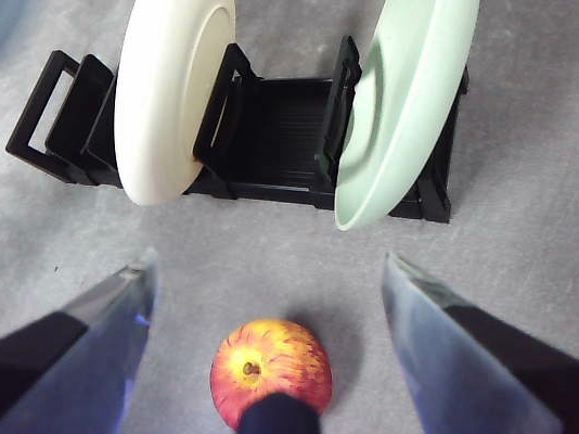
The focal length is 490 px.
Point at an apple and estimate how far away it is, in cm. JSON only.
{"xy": [270, 355], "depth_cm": 28.9}
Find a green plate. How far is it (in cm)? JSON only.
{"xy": [422, 38], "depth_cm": 21.1}
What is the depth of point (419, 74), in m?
0.210
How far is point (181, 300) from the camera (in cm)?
40.4
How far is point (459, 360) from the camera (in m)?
0.091
